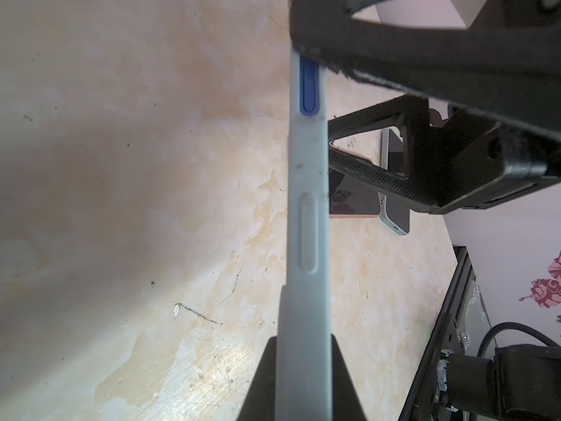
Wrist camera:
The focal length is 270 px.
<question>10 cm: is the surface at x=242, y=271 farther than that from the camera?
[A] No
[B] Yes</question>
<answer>B</answer>
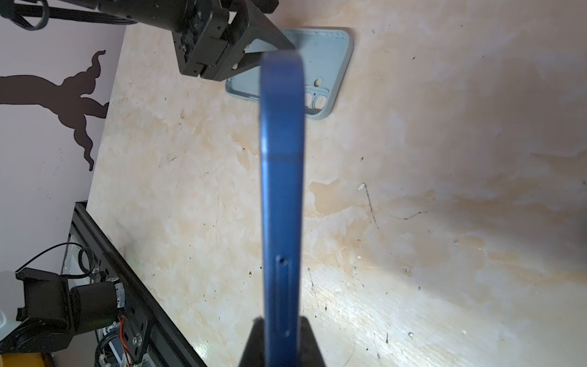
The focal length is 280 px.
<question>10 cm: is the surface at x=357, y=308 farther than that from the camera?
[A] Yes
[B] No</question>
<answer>A</answer>
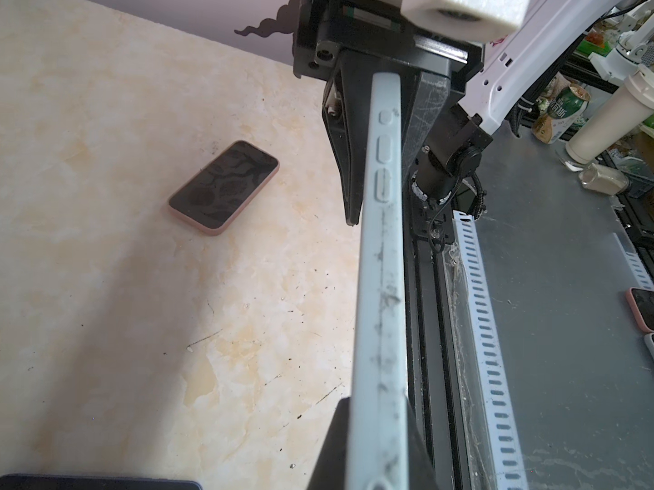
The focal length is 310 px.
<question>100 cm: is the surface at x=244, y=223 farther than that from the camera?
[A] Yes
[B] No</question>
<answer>B</answer>
